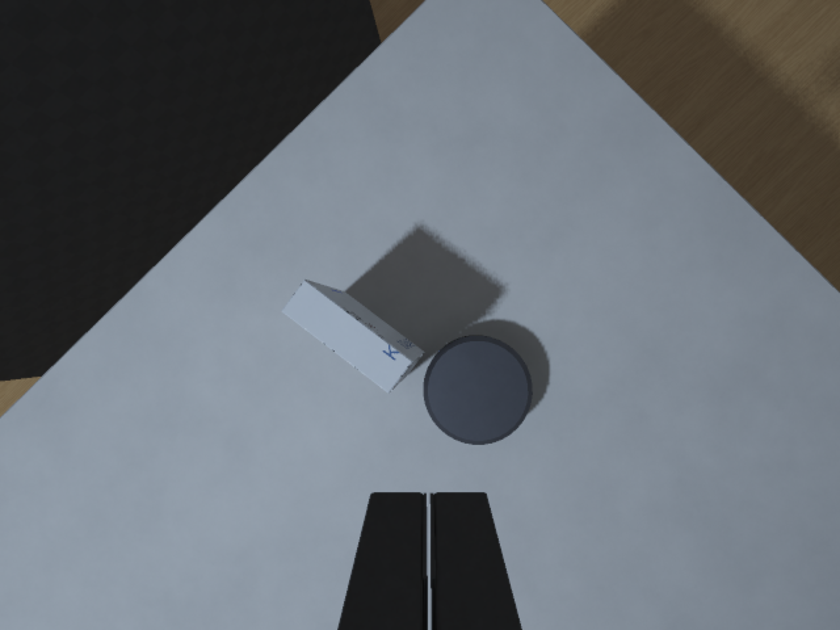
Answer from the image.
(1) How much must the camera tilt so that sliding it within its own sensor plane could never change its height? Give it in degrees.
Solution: 4°
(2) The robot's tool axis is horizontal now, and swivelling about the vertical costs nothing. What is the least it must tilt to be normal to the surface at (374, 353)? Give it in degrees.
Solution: 90°
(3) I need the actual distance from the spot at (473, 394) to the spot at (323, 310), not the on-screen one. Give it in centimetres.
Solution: 14.3 cm
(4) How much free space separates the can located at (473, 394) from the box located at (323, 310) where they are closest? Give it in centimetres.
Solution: 0.9 cm
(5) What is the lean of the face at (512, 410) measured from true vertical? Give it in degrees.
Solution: 90°
